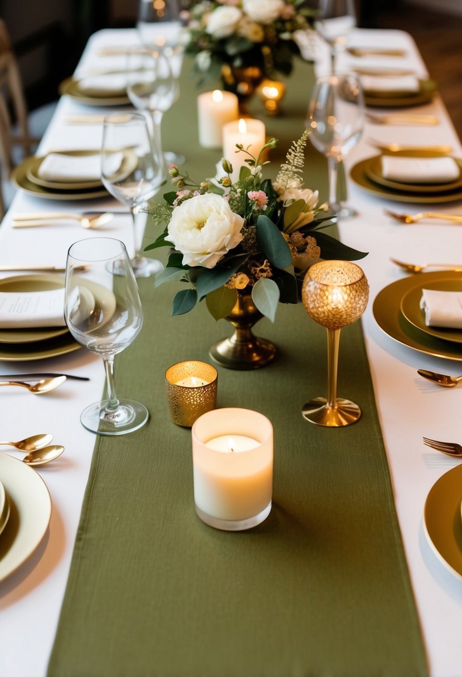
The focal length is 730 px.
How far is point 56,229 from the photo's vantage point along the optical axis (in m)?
1.56

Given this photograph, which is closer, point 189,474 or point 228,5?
point 189,474

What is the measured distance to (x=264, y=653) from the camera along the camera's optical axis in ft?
2.22

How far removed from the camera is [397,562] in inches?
30.6

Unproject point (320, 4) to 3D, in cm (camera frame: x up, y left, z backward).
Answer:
(104, -28, -229)

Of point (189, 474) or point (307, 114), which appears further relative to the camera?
point (307, 114)

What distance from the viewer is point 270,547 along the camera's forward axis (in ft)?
2.62

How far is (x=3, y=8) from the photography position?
13.9 feet

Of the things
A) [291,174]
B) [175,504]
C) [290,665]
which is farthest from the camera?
[291,174]

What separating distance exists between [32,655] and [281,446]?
40 centimetres

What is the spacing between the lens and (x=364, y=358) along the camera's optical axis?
3.77 feet

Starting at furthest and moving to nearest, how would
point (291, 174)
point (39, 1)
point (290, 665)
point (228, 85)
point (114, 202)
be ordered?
1. point (39, 1)
2. point (228, 85)
3. point (114, 202)
4. point (291, 174)
5. point (290, 665)

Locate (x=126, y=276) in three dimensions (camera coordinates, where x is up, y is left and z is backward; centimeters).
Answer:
(8, 13, -91)

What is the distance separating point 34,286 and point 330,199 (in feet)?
2.38

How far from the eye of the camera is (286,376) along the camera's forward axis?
3.63 feet

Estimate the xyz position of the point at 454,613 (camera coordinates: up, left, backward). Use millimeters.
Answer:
(-271, -220, -724)

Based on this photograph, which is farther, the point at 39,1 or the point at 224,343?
the point at 39,1

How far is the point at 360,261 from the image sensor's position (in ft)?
4.75

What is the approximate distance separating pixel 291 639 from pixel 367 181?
126 cm

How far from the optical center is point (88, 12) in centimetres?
400

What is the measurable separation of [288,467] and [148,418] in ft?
0.70

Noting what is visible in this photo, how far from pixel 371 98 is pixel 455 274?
3.61 feet

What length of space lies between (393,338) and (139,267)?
553 mm
